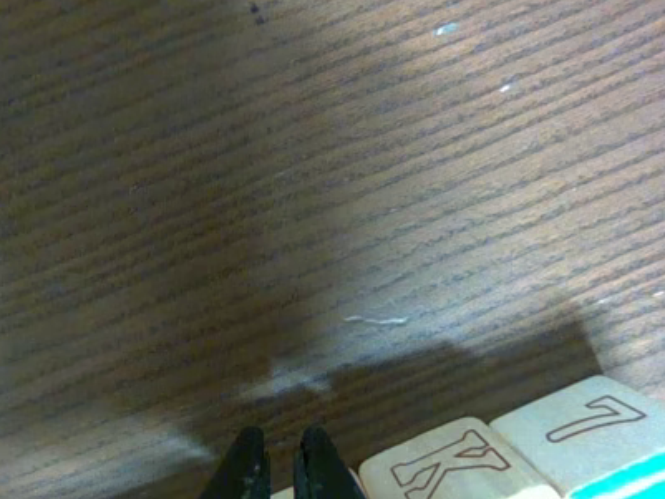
Q: How far back from the lens is the cube near <456, 465>? (in m) Just the number.
A: 0.105
Q: What's the distance to pixel <393, 353> from the camera position? (in m) Just the number.
A: 0.118
Q: What's the straight distance from the cube near <456, 465> over to pixel <332, 358>? (in m) Just the number.
A: 0.032
Q: How far does pixel <398, 120> lie from the point of view of this shot? (in m) Just the number.
A: 0.113
Q: Estimate the true distance between pixel <398, 120> and pixel <393, 353>. (in m) Just the number.
A: 0.049
